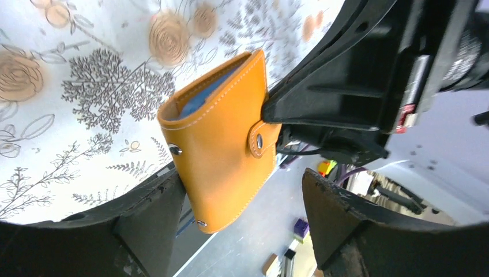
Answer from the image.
Measure how far the card holder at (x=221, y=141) is from the gripper's fingertips. Answer in a sentence.
The straight-line distance between the gripper tips and the card holder is 30 mm.
State the distance between the gripper fingertips and the grey leaf at (x=40, y=125). Answer in a sentence.
Measured at the fingertips, my distance to the grey leaf at (x=40, y=125) is 127 mm.
